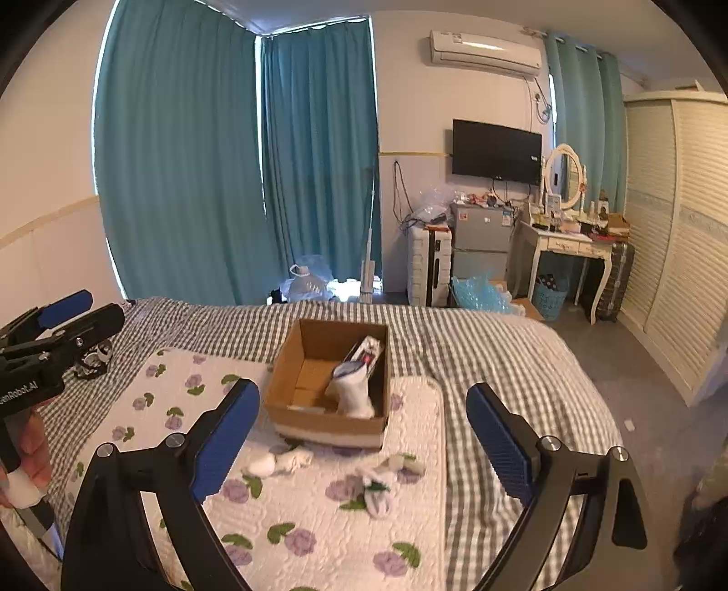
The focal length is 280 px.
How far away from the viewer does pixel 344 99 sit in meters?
1.77

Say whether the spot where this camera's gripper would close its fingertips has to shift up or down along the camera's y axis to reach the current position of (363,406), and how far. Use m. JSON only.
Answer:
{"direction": "down", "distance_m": 0.111}

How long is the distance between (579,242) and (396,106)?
1674mm

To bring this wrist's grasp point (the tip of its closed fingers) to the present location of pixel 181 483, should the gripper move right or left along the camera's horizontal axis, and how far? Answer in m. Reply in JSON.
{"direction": "left", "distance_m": 0.051}

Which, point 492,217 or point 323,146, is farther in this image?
point 323,146

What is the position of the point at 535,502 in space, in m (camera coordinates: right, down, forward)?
(0.045, 0.052, 0.049)

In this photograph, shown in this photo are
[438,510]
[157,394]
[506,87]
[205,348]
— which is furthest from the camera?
[506,87]

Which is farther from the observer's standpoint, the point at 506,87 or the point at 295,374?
the point at 506,87

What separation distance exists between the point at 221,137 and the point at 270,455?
1.85 meters

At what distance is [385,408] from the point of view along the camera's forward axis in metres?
0.38

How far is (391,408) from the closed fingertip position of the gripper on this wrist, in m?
0.41

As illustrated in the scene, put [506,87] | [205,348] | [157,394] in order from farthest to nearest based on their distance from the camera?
[506,87] > [205,348] > [157,394]

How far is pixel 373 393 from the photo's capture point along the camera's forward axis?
503 millimetres

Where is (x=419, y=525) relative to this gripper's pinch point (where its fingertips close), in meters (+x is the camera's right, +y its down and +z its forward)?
(0.079, 0.278, 0.175)

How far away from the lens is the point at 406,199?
2.04m

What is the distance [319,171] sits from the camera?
2058 mm

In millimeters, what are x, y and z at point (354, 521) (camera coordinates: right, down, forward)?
(-13, 311, 315)

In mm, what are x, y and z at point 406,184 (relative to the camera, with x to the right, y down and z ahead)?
(331, -920, 1980)

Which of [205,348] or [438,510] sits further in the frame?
[205,348]

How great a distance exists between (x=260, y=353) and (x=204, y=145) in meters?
1.43

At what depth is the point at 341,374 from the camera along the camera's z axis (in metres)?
0.39

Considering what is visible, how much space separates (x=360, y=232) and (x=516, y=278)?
133.2 cm

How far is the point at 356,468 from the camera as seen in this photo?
1.320 feet

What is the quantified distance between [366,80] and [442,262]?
5.115ft

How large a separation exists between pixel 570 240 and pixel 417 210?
3.750 feet

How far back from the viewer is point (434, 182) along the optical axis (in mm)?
1928

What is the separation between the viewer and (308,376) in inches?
22.22
